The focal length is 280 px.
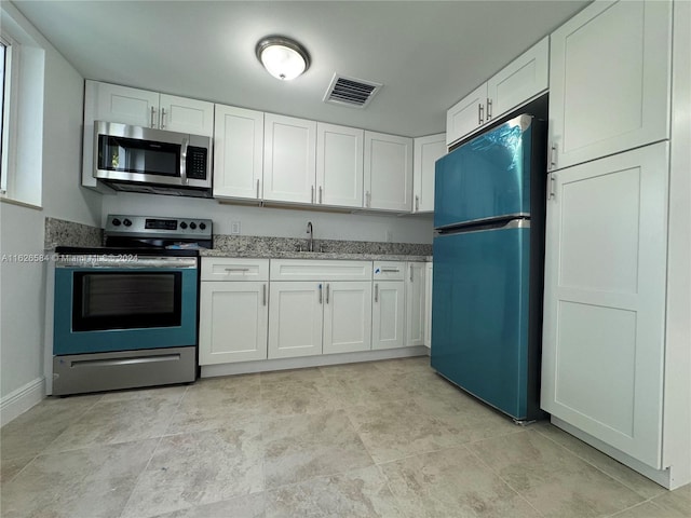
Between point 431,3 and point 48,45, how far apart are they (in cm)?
216

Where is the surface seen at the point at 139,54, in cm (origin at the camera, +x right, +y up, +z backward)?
(-127, 126, -170)

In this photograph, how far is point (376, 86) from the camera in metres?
1.94

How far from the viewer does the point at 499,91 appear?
176 centimetres

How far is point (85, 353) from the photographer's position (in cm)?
169

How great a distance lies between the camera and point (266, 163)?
2320mm

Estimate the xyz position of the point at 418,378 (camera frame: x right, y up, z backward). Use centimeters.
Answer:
(54, -89, -205)

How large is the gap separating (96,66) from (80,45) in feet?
0.64

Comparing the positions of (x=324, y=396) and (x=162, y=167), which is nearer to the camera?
(x=324, y=396)

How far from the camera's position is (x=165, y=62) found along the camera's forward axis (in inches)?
69.1

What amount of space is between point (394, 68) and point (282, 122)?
1.04 m

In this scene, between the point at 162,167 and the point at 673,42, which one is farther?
the point at 162,167

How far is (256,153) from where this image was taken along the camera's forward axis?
2.29 metres

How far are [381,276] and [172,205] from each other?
1.91m

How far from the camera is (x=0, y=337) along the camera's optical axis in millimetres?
1361

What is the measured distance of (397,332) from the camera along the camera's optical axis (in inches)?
94.7

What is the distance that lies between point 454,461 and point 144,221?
267 centimetres

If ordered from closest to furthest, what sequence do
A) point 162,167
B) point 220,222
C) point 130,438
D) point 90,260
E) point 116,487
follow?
1. point 116,487
2. point 130,438
3. point 90,260
4. point 162,167
5. point 220,222

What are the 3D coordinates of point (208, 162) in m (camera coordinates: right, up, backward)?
(-1.06, 0.75, -2.14)

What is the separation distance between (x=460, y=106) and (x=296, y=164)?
138 cm

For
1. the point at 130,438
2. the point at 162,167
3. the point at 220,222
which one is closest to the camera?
the point at 130,438

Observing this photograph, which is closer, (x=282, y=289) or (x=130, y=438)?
(x=130, y=438)

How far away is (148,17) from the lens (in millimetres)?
1431
